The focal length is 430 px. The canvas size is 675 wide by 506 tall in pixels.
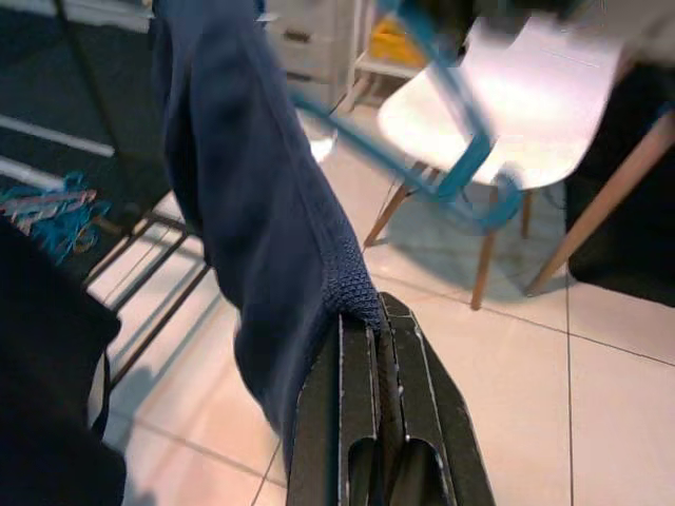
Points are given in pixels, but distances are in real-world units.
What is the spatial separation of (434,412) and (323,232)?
53 millimetres

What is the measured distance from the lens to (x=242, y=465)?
85.7 cm

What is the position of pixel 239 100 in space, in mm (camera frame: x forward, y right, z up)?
(164, -40, 60)

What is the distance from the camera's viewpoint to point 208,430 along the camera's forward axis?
0.89m

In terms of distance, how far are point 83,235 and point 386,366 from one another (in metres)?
1.34

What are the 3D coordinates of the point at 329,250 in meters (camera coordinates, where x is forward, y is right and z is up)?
(0.099, -0.003, 0.001)

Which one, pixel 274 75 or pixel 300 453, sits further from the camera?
pixel 274 75

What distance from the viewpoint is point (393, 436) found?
67 millimetres

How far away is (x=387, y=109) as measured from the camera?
97.5 cm

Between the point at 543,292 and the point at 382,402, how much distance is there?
50.77 inches

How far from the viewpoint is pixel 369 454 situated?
0.208ft

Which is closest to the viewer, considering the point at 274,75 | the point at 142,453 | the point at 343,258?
the point at 343,258

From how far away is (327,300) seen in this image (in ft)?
0.29

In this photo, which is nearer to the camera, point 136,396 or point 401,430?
point 401,430

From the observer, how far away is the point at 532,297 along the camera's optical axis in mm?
1203

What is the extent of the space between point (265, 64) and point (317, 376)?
0.13 meters

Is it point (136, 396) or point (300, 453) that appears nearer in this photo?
point (300, 453)

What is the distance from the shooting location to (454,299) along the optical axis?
3.780 ft

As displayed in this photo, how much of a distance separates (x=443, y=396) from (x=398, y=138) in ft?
2.94

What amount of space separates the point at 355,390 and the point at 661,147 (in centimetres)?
106.5

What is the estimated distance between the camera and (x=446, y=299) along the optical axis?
1.15m

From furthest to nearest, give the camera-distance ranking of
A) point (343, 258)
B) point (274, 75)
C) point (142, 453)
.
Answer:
point (142, 453) > point (274, 75) > point (343, 258)

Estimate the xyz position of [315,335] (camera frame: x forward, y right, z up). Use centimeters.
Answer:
(9.5, -0.6, -1.8)
